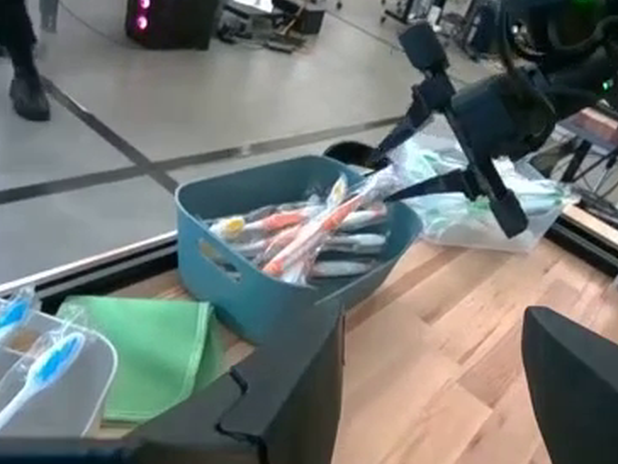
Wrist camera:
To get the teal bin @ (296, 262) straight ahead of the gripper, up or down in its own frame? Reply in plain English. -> In the end effector's frame, pointing straight at the teal bin @ (296, 262) requires the gripper to move down.
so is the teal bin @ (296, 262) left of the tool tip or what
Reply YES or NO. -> YES.
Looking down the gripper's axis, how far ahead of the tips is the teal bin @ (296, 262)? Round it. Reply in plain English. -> Ignoring sideways offset, the teal bin @ (296, 262) is ahead of the fingertips along the gripper's pointing direction by 13in.
